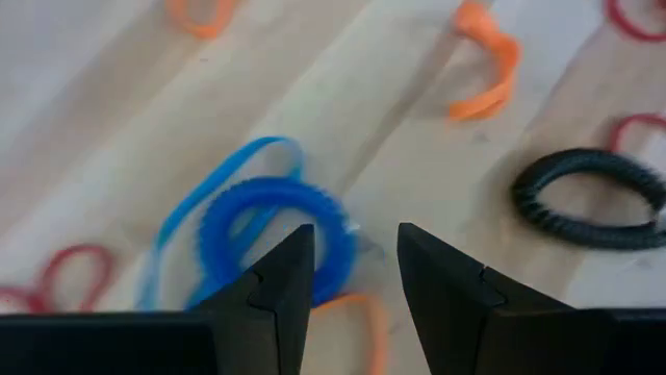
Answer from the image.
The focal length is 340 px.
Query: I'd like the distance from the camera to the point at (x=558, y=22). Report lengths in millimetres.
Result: 153 millimetres
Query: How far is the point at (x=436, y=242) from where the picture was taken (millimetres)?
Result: 92 millimetres
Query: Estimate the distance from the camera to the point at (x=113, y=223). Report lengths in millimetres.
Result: 126 millimetres
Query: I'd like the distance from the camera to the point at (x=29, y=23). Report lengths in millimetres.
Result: 148 millimetres
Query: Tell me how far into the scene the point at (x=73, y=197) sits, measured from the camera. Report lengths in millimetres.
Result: 129 millimetres
